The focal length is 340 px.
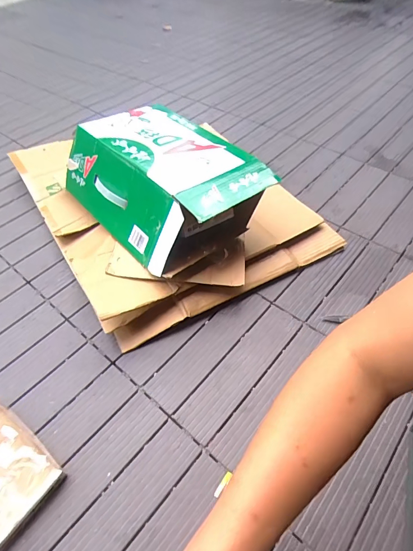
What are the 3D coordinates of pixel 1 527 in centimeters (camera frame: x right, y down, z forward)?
(-26.7, 32.8, 44.6)

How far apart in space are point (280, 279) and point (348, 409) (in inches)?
17.97

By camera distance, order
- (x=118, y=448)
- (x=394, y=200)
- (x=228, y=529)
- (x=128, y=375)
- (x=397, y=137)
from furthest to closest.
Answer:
(x=397, y=137) → (x=394, y=200) → (x=128, y=375) → (x=118, y=448) → (x=228, y=529)

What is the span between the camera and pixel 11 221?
0.88 meters

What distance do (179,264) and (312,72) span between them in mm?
1309

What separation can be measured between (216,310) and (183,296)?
0.07 meters

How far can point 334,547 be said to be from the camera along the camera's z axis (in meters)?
0.44

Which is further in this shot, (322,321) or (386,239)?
(386,239)

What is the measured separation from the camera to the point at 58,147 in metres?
0.97

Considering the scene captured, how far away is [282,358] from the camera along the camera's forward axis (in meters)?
0.61

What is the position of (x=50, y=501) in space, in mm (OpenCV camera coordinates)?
(-221, 320, 483)

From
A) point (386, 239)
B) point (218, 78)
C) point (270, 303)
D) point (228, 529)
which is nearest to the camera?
point (228, 529)

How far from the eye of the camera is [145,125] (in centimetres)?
76.6

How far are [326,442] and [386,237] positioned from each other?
0.65 meters

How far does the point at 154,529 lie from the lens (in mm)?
457

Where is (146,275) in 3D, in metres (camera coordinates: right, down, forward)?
(-0.114, 0.001, 0.647)

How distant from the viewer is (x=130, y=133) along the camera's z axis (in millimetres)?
736

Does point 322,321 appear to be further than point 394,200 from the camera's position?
No

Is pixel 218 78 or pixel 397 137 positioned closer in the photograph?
pixel 397 137

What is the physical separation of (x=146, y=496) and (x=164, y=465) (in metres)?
0.04

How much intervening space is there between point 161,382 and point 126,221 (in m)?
0.32

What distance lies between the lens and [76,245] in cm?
73.4

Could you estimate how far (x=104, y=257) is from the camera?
2.215 feet
